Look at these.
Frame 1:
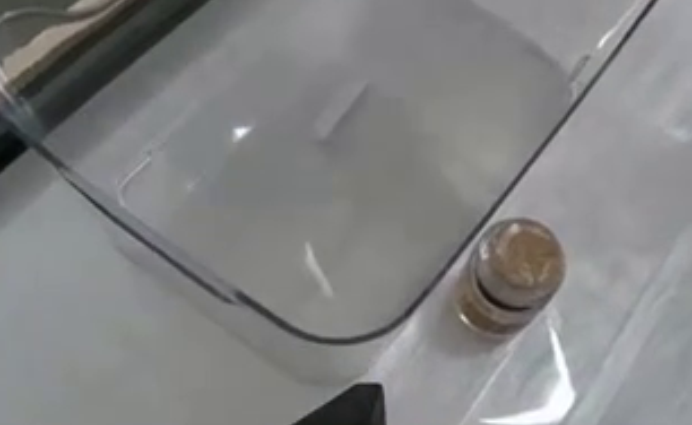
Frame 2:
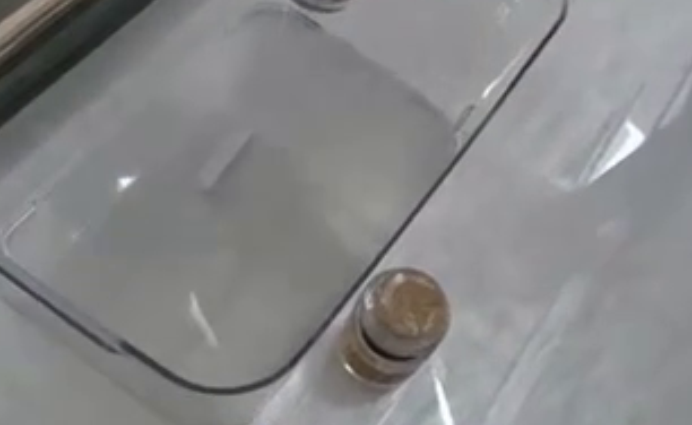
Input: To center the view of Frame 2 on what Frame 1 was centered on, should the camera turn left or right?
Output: left
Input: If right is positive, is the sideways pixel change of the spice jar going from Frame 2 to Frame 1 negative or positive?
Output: positive
